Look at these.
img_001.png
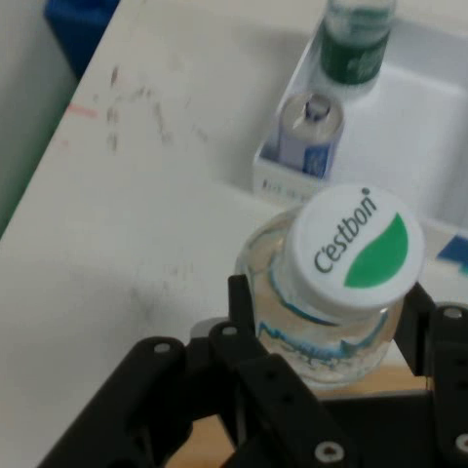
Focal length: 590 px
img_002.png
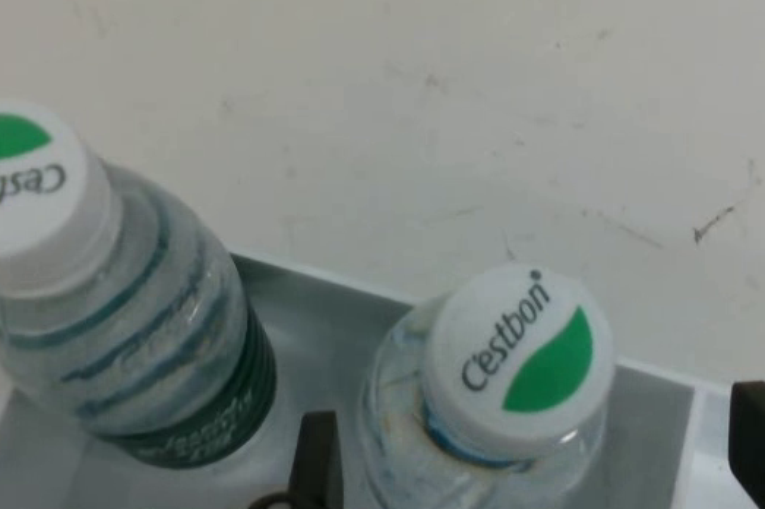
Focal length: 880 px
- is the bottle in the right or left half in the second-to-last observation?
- Right
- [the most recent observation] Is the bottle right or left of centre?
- Left
